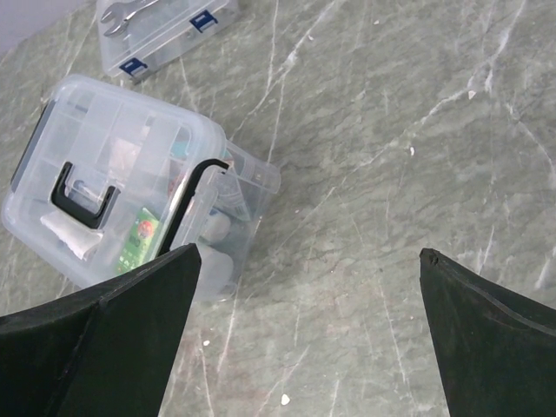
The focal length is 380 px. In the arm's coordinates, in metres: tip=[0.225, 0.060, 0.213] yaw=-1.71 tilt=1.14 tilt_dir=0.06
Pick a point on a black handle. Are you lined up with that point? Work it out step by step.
Black handle: pixel (89, 219)
Spot straight below the gripper: (409, 276)
Gap right in the image ≈ -0.237 m
Gap up in the image ≈ 0.046 m
Image right, in the arm's axes = (cos(yaw), sin(yaw)) = (cos(-1.71), sin(-1.71)) = (-0.139, -0.990)
Image up, in the arm's axes = (-sin(yaw), cos(yaw)) = (0.990, -0.139)
Move = gap right × image right + gap up × image up = -0.237 × (-0.139, -0.990) + 0.046 × (0.990, -0.139) = (0.078, 0.228) m
Target = tip + move = (0.225, 0.060) + (0.078, 0.228) = (0.303, 0.288) m
Distance to move = √(0.078² + 0.228²) = 0.241 m
Lined up (within 0.02 m)? 0.241 ≥ 0.02, so no
